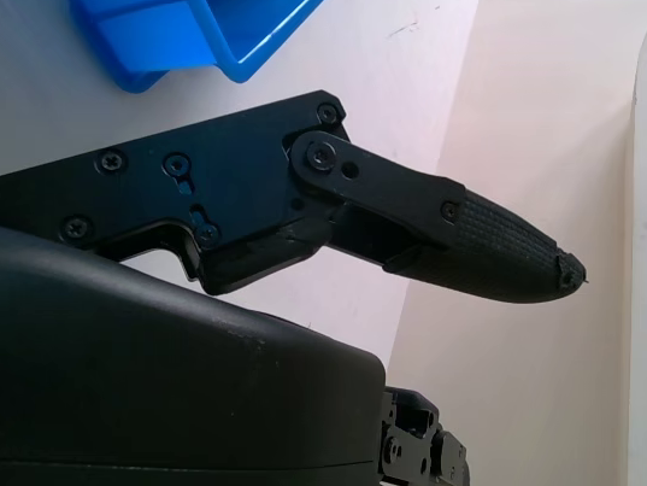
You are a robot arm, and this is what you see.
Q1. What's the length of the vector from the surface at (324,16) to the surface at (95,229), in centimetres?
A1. about 34.6cm

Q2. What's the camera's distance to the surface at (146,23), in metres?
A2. about 0.200m

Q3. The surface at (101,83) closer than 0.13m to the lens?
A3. nope

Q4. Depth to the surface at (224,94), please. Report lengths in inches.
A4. about 11.5in

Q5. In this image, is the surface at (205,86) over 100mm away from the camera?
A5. yep

